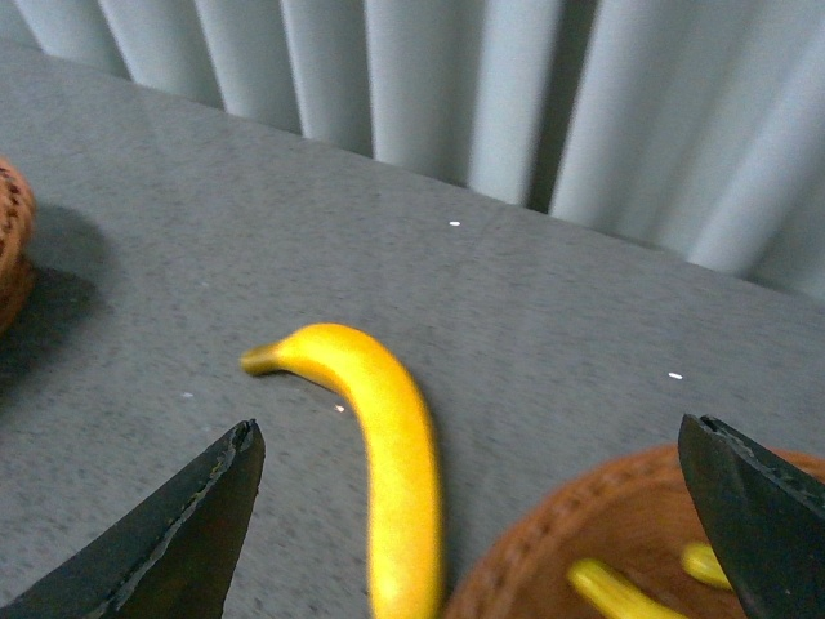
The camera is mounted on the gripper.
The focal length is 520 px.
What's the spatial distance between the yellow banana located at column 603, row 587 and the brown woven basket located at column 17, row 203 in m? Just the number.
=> 0.40
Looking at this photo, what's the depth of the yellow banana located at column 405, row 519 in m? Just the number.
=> 0.22
